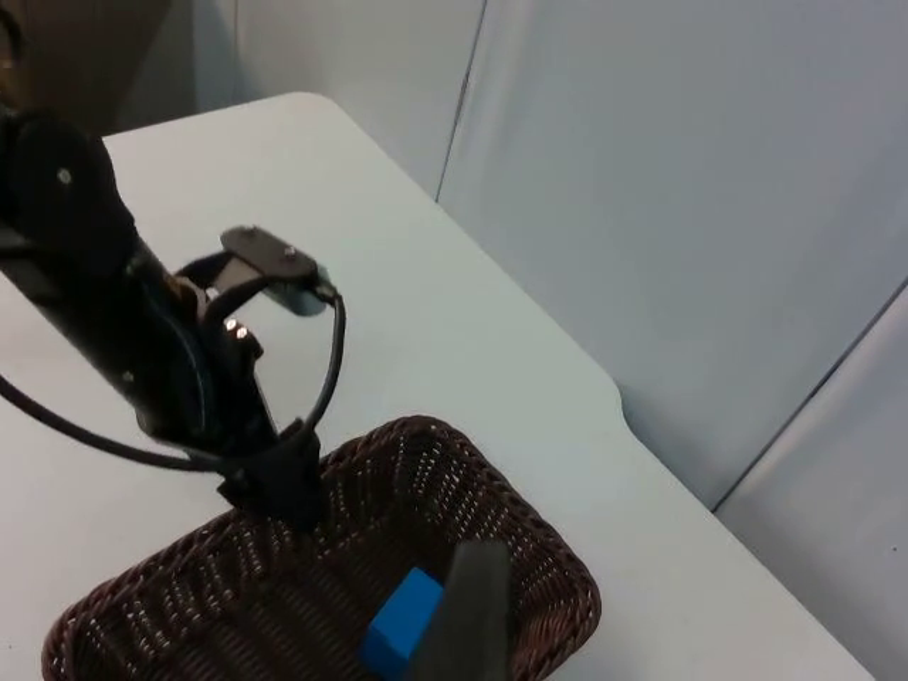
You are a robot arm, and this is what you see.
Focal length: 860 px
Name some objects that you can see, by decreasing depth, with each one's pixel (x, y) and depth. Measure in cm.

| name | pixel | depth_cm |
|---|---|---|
| brown wicker basket | [239, 598] | 56.6 |
| blue block | [392, 637] | 51.9 |

